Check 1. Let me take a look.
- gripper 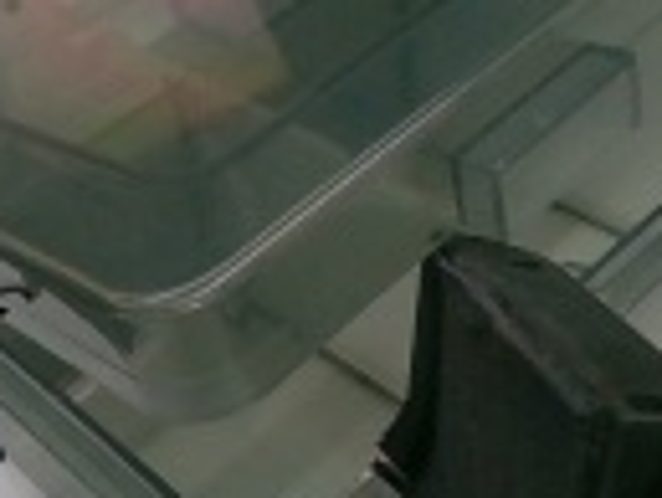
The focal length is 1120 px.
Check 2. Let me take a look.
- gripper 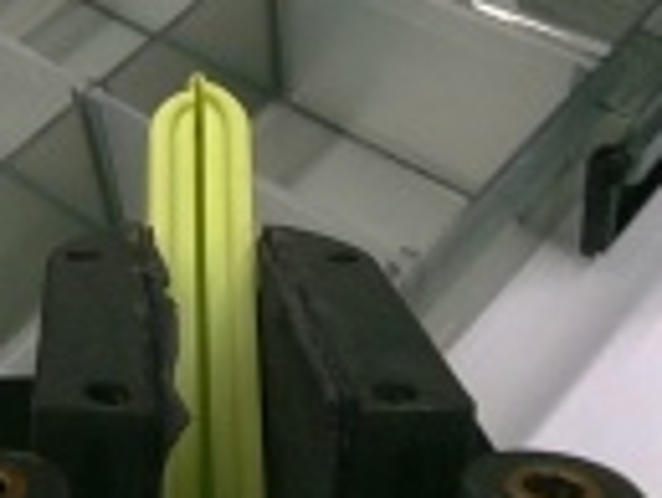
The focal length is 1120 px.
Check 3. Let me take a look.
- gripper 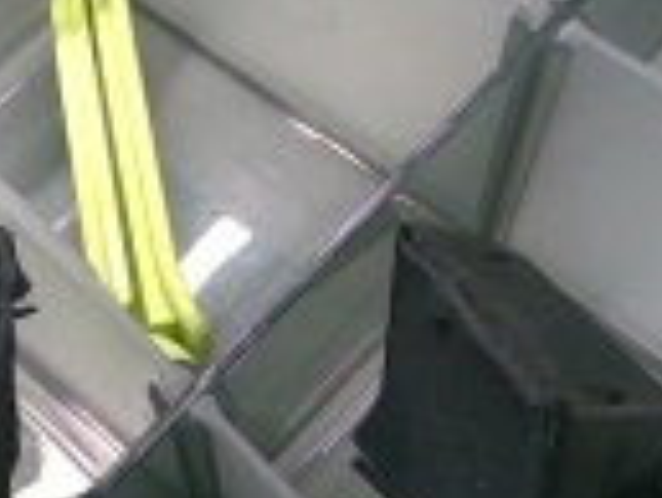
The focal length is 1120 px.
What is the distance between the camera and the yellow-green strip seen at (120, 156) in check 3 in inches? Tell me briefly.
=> 5.0 inches from the camera.
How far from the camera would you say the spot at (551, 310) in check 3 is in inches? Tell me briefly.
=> I'd estimate 3.1 inches.
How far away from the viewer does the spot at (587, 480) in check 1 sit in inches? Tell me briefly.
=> Roughly 3.0 inches.
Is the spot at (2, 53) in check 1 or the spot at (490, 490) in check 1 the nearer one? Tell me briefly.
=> The spot at (490, 490) in check 1, I think.
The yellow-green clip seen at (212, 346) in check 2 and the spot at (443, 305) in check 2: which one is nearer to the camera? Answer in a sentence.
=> That would be the yellow-green clip seen at (212, 346) in check 2.
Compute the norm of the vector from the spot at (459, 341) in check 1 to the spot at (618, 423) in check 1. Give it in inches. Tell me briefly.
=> It comes to 0.8 inches.
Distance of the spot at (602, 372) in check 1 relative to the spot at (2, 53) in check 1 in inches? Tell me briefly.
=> Somewhere around 5.0 inches.
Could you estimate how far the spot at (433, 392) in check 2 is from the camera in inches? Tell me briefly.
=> I'd say 3.2 inches.
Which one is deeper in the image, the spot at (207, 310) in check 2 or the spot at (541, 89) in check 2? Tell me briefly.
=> the spot at (541, 89) in check 2
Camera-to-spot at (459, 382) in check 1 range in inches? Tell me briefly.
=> Approximately 3.7 inches.
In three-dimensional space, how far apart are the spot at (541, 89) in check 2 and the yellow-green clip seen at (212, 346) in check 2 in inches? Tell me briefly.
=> Around 4.4 inches, point to point.
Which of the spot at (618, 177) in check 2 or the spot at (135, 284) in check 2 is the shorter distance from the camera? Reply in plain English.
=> The spot at (135, 284) in check 2, by the look of it.
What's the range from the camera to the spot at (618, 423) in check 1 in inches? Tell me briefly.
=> About 2.9 inches.
